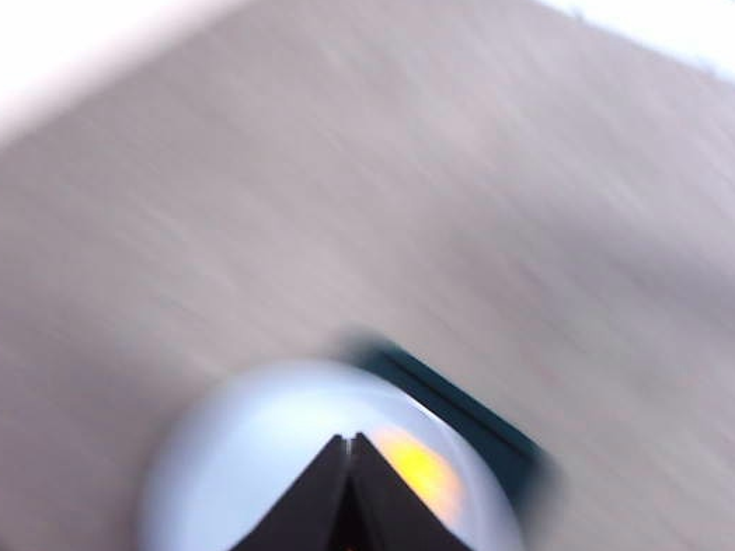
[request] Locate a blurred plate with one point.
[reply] (x=243, y=452)
